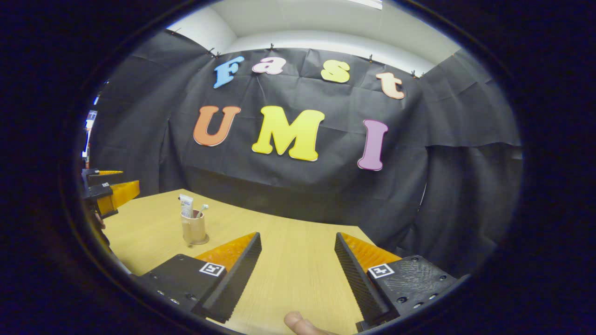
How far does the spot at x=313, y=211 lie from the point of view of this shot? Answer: ~0.735 m
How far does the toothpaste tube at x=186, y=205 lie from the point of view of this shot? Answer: ~0.359 m
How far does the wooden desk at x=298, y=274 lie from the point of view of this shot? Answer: ~0.327 m
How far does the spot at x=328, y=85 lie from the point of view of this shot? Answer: ~0.774 m
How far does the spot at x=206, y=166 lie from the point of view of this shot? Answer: ~0.762 m
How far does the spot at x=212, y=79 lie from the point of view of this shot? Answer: ~0.809 m
